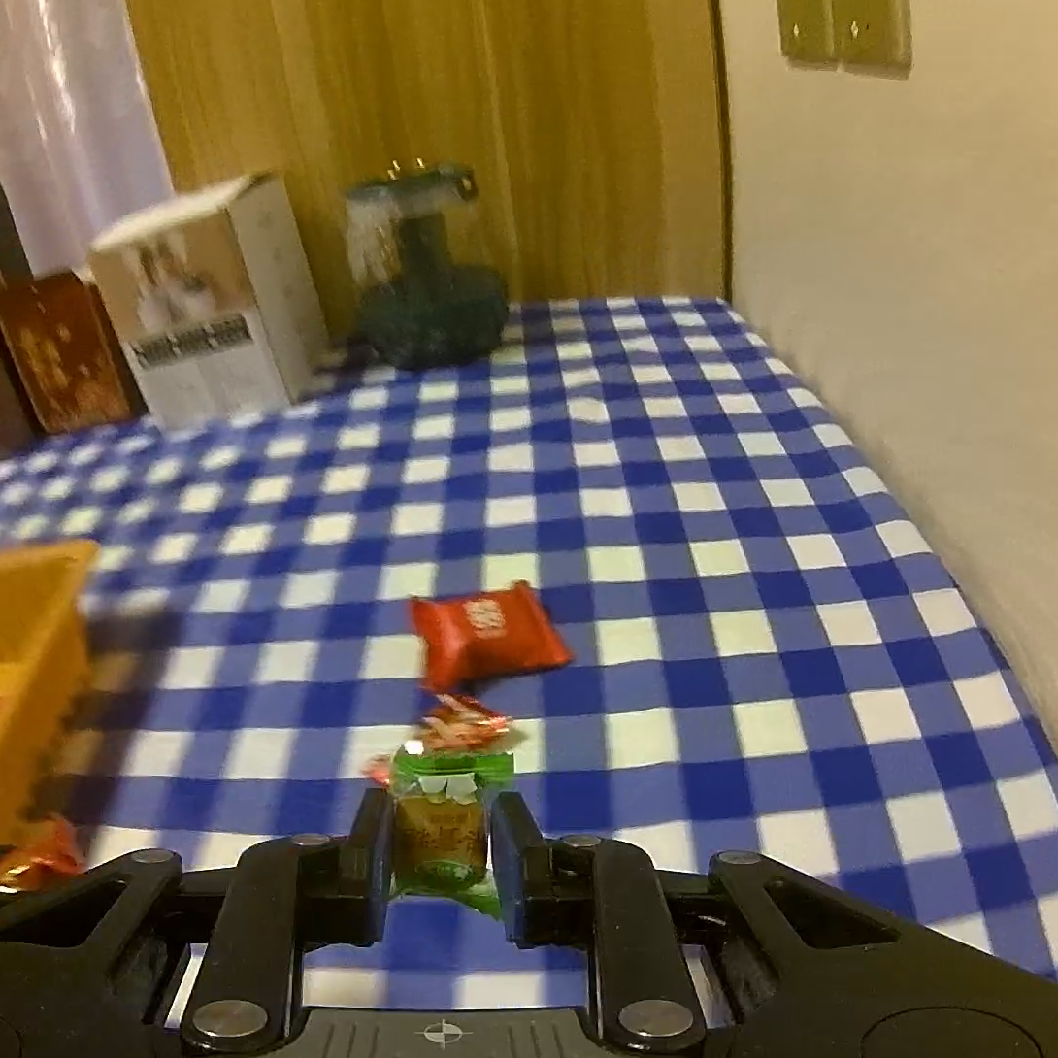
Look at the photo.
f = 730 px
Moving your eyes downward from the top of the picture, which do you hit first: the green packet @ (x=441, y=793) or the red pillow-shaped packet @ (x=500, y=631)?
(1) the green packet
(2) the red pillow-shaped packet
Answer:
2
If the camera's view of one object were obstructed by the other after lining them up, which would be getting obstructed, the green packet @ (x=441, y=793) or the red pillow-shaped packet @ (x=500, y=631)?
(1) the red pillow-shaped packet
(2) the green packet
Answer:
1
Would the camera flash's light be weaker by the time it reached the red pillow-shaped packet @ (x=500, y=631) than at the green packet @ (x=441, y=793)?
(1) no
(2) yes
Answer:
2
